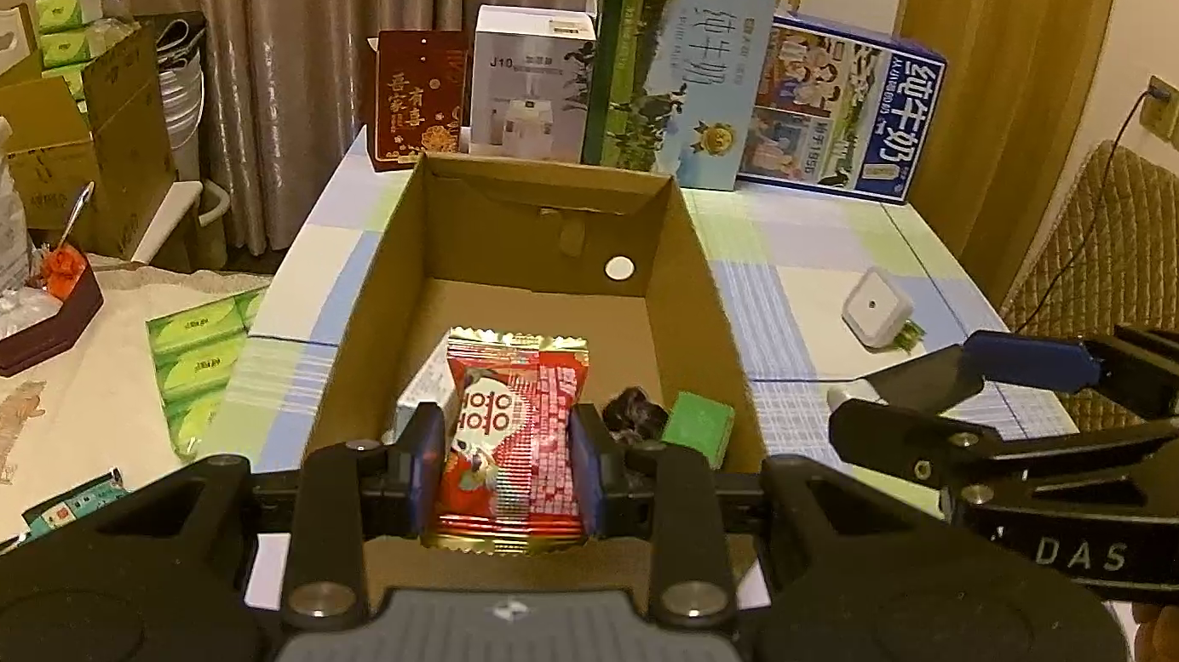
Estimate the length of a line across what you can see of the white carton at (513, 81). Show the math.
Physical size ≈ 13.2 cm
Edges: (473, 78), (587, 88)
Size in pixels = sqrt((587 - 473)^2 + (88 - 78)^2) = 114 px
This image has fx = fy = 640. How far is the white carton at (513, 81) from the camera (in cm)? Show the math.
Depth = focal length * physical size / size in pixels = 640 * 13.2 / 114 = 74.1 cm
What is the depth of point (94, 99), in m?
0.944
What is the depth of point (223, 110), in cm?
163.0
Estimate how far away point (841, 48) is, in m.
0.703
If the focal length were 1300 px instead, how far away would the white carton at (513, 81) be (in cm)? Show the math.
Depth = focal length * physical size / size in pixels = 1300 * 13.2 / 114 = 150.5 cm
